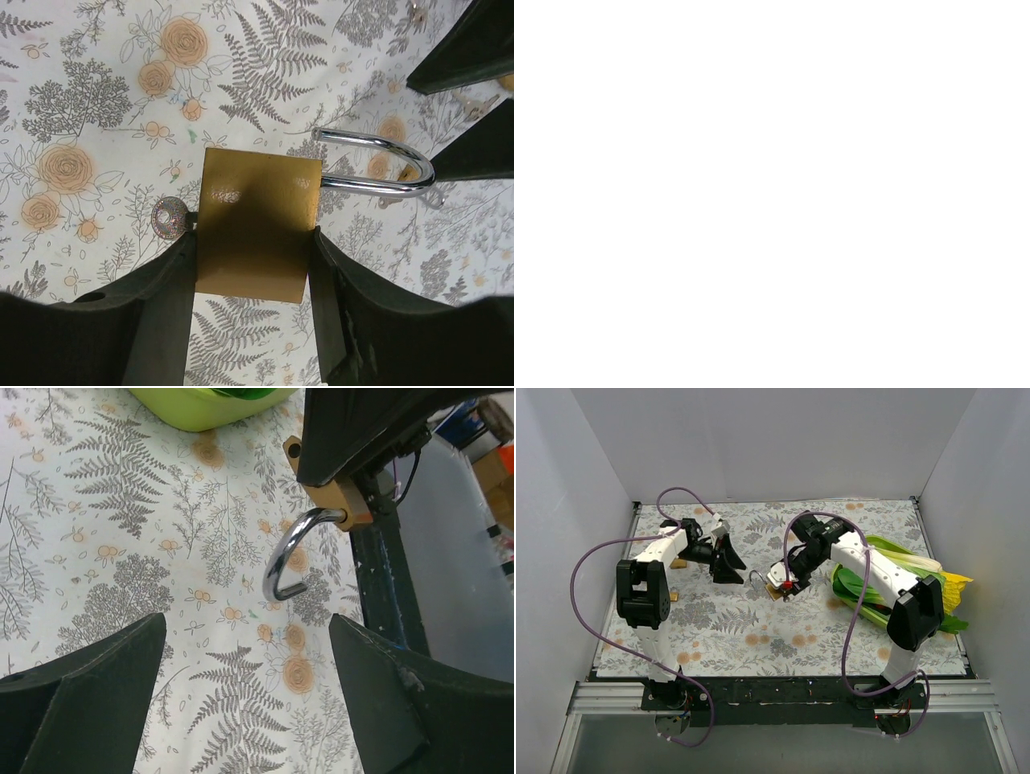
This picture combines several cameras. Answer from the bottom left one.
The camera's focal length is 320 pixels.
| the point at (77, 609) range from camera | 0.254 meters |
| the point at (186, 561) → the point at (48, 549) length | 0.121 meters |
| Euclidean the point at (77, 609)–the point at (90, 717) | 0.200 meters |
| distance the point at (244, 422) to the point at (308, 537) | 0.200 meters |
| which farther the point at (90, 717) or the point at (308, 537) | the point at (308, 537) |
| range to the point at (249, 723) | 0.287 meters |
